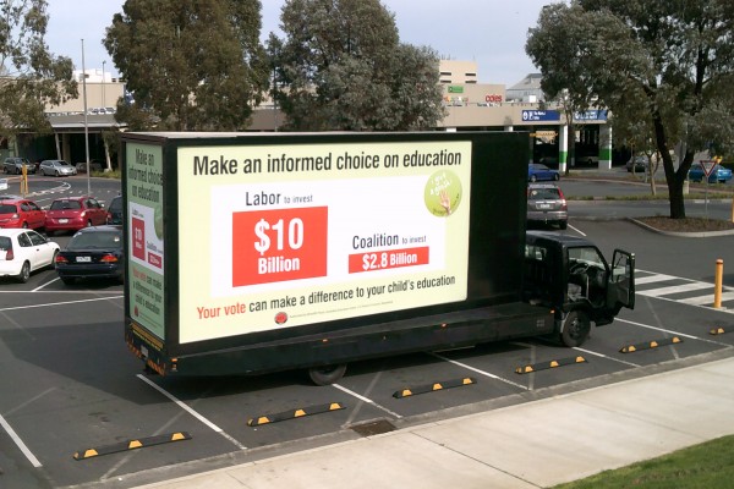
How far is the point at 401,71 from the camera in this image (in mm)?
46031

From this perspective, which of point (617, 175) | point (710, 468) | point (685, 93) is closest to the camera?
point (710, 468)

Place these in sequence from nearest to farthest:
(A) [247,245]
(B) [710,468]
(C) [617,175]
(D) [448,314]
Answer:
(B) [710,468], (A) [247,245], (D) [448,314], (C) [617,175]

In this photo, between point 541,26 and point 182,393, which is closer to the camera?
point 182,393

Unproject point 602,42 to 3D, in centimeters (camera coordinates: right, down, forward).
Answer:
(767, -659, 2858)

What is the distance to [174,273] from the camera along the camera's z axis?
10617 millimetres

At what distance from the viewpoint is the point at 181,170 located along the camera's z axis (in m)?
10.5

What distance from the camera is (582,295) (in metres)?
14.6

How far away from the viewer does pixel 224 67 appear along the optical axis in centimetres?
4628

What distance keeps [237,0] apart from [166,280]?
2198 inches

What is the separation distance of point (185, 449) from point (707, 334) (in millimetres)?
10300

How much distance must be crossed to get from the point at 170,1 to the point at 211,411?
37.9 meters

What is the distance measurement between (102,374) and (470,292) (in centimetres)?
569

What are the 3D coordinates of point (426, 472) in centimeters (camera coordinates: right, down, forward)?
(64, 245, 943)

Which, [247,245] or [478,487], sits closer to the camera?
[478,487]

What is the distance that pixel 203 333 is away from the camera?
10953mm

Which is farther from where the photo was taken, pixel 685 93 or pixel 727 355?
pixel 685 93

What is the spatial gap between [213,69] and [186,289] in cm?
3656

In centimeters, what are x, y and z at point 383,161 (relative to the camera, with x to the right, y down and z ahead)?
(23, -115, 1220)

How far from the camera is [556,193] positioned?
30594mm

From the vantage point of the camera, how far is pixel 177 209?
10547 mm

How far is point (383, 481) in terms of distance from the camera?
9.20 meters

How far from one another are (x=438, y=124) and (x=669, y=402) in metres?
42.5
